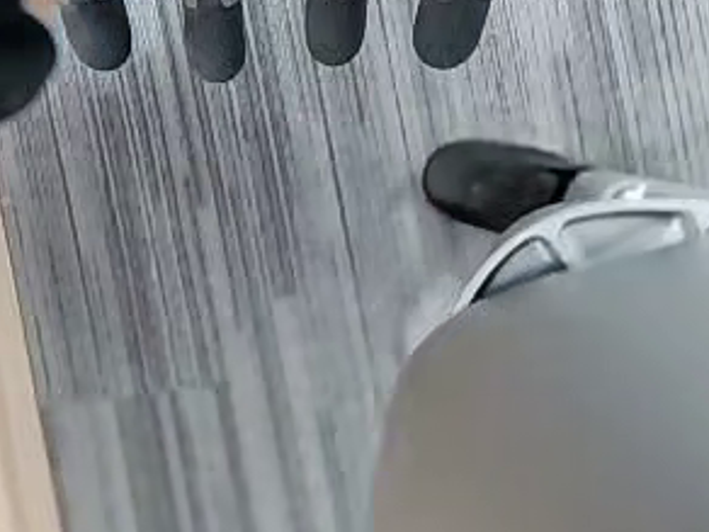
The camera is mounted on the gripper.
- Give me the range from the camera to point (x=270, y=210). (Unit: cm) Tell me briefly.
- Estimated at 67.2 cm.
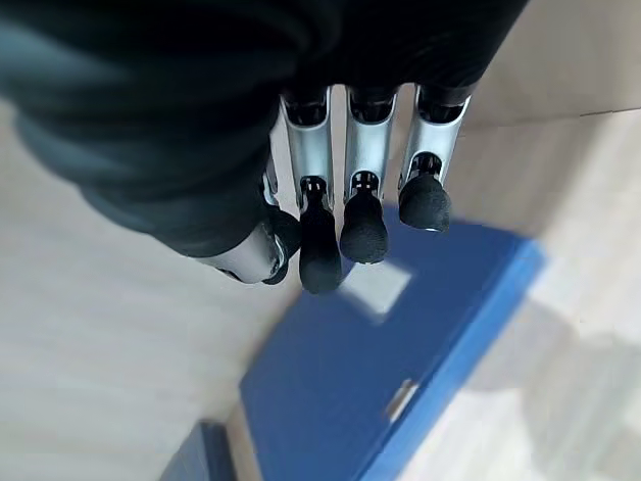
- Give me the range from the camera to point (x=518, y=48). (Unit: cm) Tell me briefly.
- Estimated at 28.2 cm.
